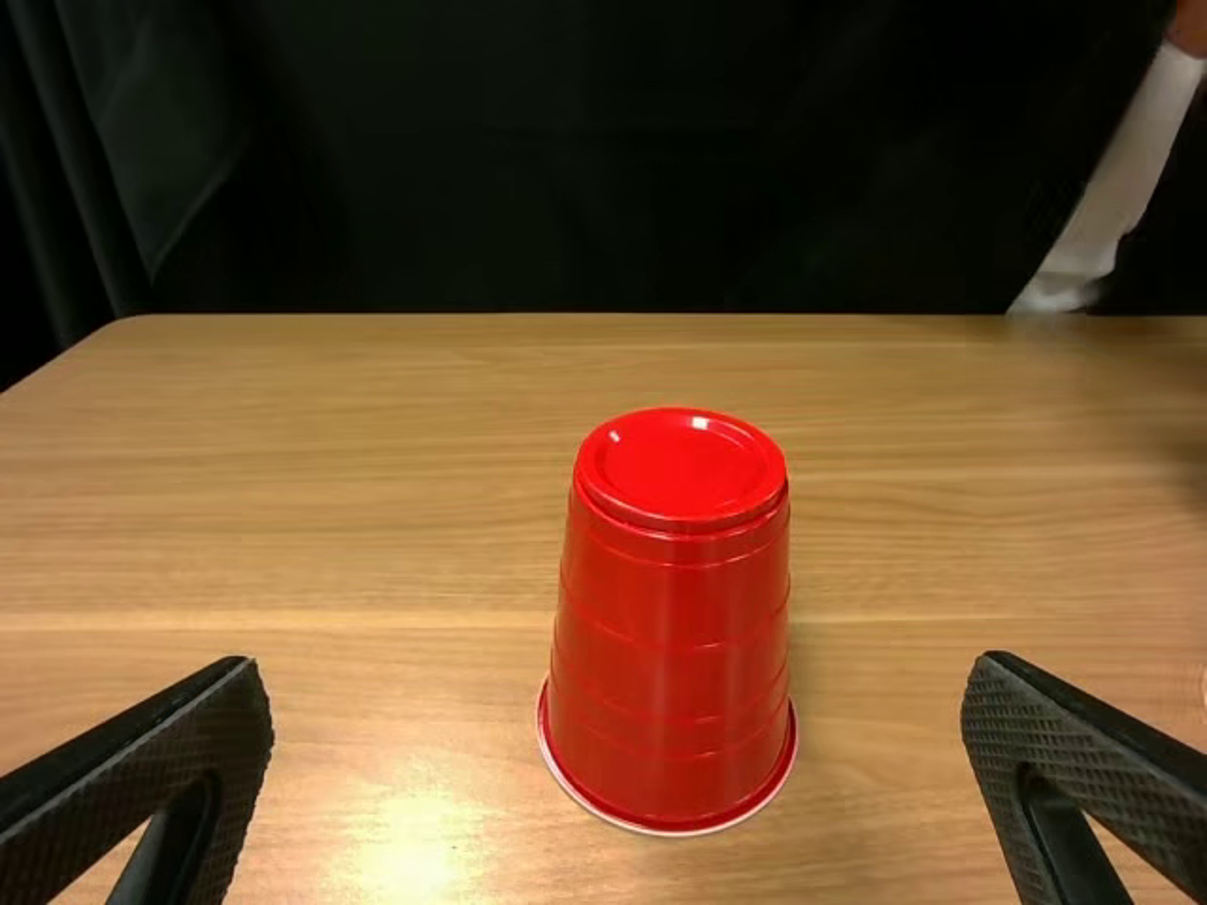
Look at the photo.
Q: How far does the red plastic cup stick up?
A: Roughly 11.2 cm.
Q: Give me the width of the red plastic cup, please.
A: Roughly 7.2 cm.
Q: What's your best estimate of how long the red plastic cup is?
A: Roughly 13.5 cm.
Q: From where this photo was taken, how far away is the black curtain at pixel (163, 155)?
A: Roughly 60.8 cm.
